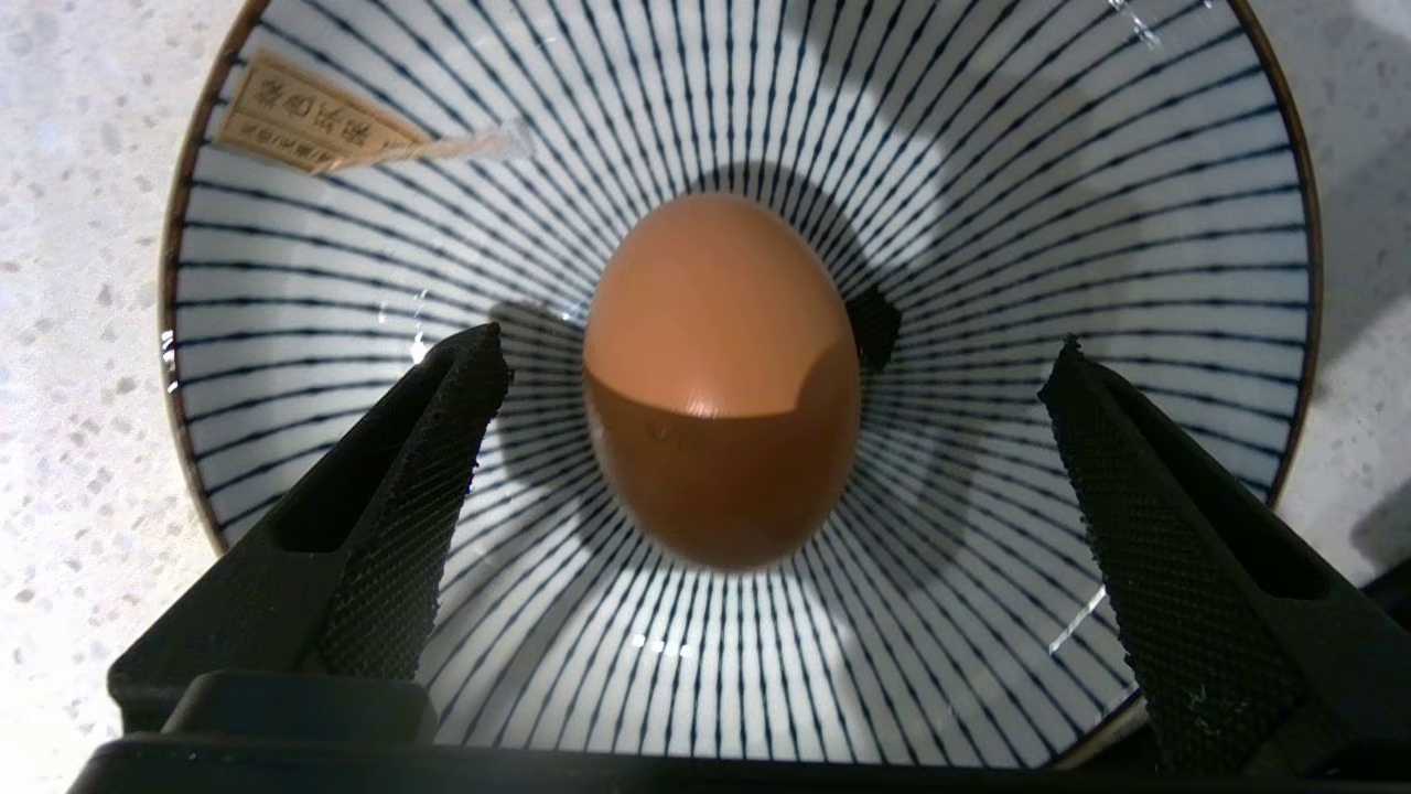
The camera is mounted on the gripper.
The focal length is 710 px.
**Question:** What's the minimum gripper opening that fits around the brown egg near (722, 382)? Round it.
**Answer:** 0.04 metres

